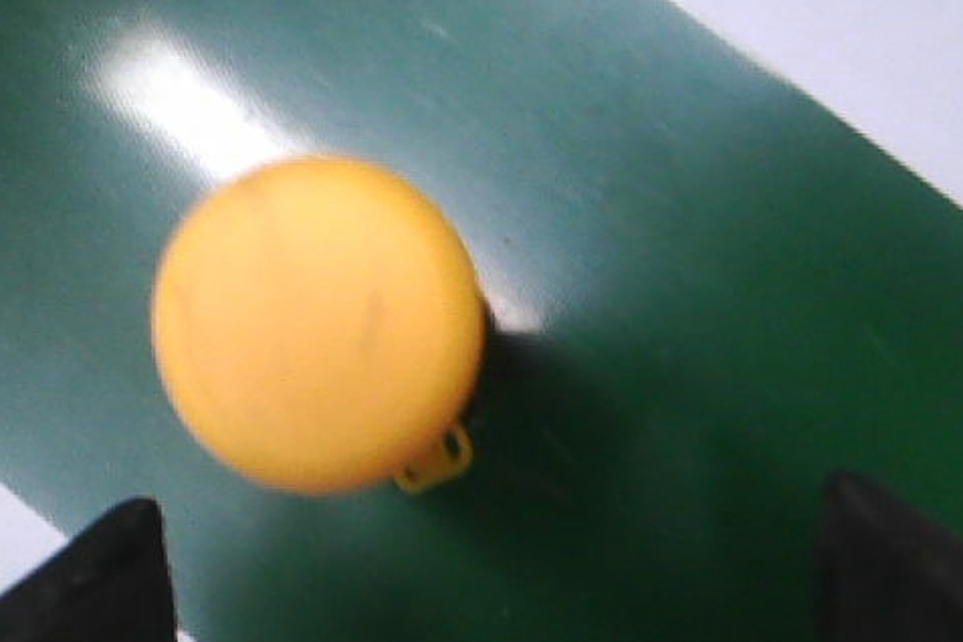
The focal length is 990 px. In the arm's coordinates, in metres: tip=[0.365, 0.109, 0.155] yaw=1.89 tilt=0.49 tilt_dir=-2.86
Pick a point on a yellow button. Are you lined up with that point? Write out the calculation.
Yellow button: at (317, 317)
Where the gripper would land: (501, 517)
Gap right in the picture ≈ -0.021 m
Gap up in the picture ≈ 0.028 m
Picture right, in the arm's axes = (cos(yaw), sin(yaw)) = (cos(1.89), sin(1.89)) = (-0.314, 0.949)
Picture up, in the arm's axes = (-sin(yaw), cos(yaw)) = (-0.949, -0.314)
Move = gap right × picture right + gap up × picture up = -0.021 × (-0.314, 0.949) + 0.028 × (-0.949, -0.314) = (-0.020, -0.029) m
New position = tip + move = (0.365, 0.109) + (-0.020, -0.029) = (0.345, 0.080) m
Distance to move = √((-0.020)² + (-0.029)²) = 0.035 m
Lined up (within 0.02 m)? 0.035 ≥ 0.02, so no
